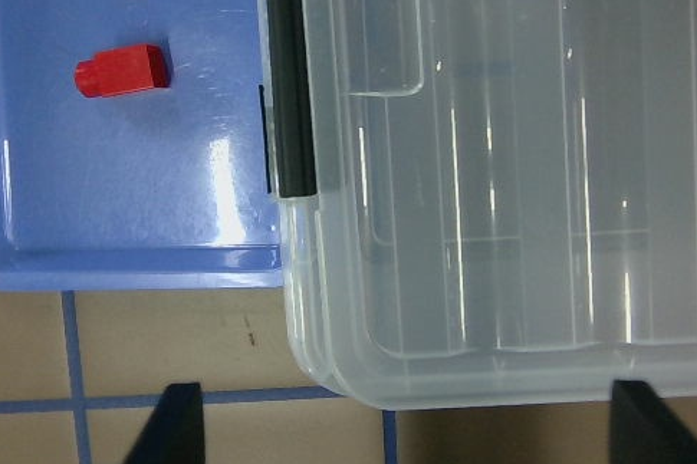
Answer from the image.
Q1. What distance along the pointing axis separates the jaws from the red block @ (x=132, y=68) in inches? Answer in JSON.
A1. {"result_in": 12.1}

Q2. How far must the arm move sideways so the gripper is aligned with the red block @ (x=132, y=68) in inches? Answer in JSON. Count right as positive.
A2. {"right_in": -6.6}

